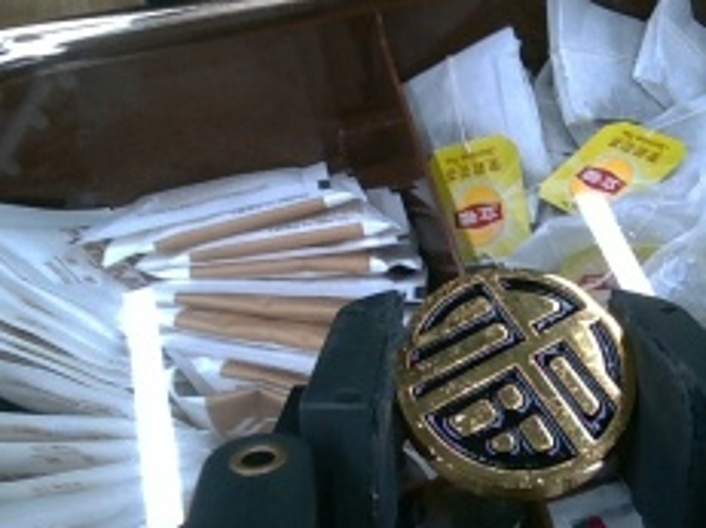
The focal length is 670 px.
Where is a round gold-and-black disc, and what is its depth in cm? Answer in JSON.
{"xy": [514, 389], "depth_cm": 8.9}
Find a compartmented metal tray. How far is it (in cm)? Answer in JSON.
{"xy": [74, 114], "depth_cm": 17.1}
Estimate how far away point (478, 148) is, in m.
0.18
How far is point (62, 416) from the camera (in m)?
0.13
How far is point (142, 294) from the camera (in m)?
0.15
